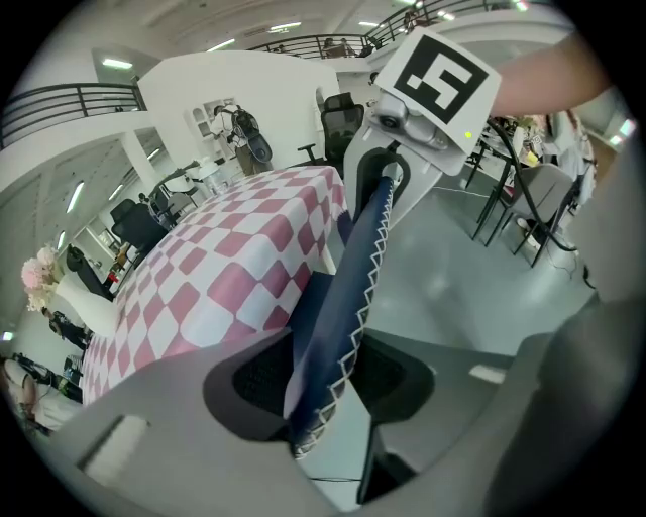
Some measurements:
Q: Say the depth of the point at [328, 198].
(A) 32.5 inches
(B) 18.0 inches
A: (B)
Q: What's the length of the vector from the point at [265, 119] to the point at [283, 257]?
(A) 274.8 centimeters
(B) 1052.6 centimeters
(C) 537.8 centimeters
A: (A)
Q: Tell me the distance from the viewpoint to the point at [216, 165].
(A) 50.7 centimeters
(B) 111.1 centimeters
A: (A)
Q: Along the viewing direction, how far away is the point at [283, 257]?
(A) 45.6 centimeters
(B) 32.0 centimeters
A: (B)
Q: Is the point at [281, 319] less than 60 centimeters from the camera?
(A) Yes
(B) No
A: (A)
